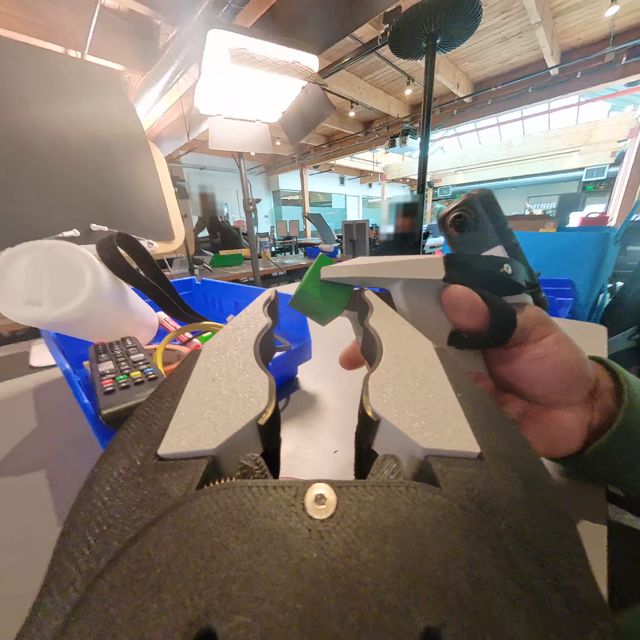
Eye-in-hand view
distance camera pixel (367, 86)
(in metres)
about 4.67 m
distance camera the blue bin at (221, 298)
(in metres)
about 0.43 m
distance camera the grey tabletop at (318, 408)
(in metres)
about 0.28 m
distance camera pixel (108, 298)
(in metres)
about 0.24 m
distance camera pixel (612, 177)
(in metres)
about 4.46 m
distance camera pixel (422, 154)
(in metres)
about 1.42 m
Compare the depth of pixel (568, 161) and pixel (76, 1); which is closer to the camera?
pixel (76, 1)
Give the 3D distance separating the grey tabletop at (318, 408) and the blue bin at (221, 298). (in metres)
about 0.25 m
